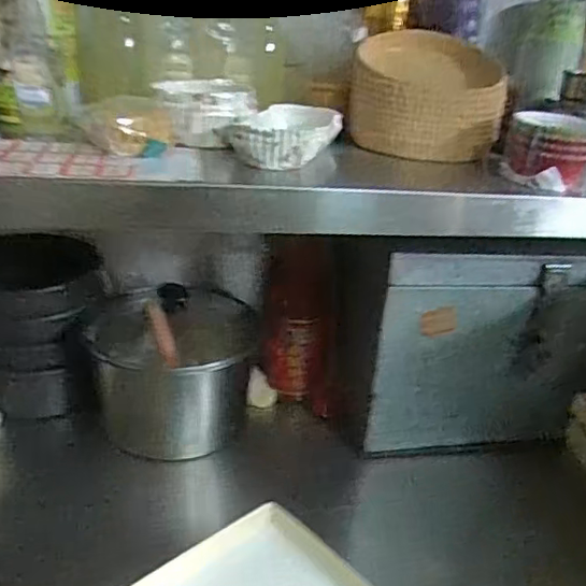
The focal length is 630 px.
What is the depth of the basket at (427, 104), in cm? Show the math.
Edges: (349, 95), (507, 95)
Actual size: about 15.9 cm
Apparent size = 507 - 349 = 158 px
Depth = focal length * actual size / apparent size = 630 * 15.9 / 158 = 63.4 cm
